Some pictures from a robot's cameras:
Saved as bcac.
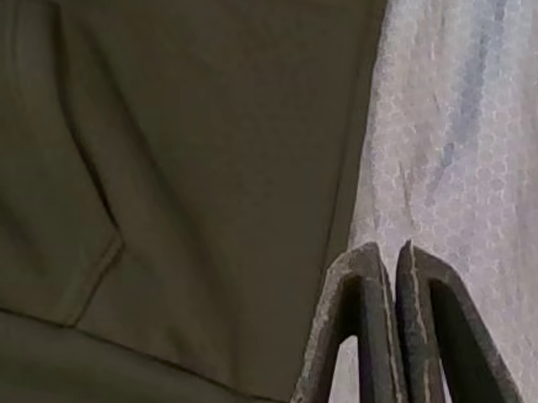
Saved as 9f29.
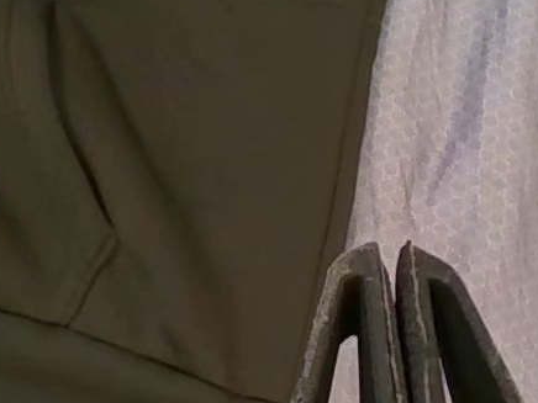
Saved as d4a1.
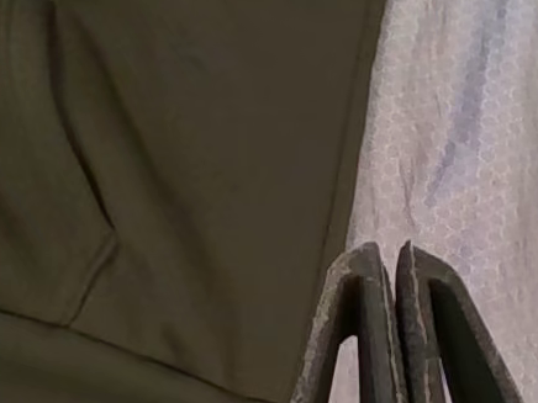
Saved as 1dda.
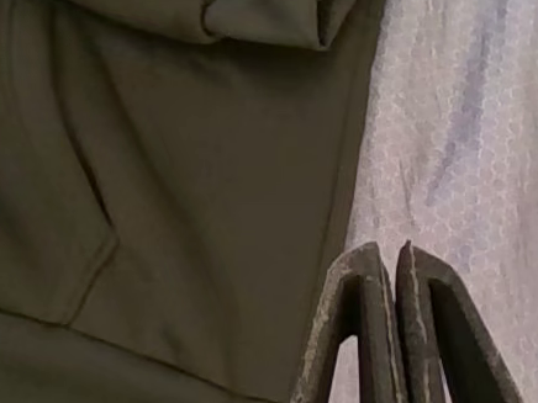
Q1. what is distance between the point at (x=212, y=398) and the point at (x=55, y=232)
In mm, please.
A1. 97

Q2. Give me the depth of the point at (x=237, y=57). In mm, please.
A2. 365

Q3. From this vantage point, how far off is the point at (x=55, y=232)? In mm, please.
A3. 341

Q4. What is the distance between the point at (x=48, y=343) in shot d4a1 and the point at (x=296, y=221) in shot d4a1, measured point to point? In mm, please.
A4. 115

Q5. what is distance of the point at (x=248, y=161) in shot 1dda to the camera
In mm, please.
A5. 348

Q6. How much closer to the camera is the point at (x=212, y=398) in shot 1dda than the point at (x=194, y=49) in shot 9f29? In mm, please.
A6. 48

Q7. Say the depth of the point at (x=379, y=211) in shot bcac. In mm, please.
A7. 348

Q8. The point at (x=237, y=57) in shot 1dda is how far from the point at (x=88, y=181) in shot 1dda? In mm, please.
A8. 86

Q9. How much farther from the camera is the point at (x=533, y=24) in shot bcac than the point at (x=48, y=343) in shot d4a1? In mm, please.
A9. 56

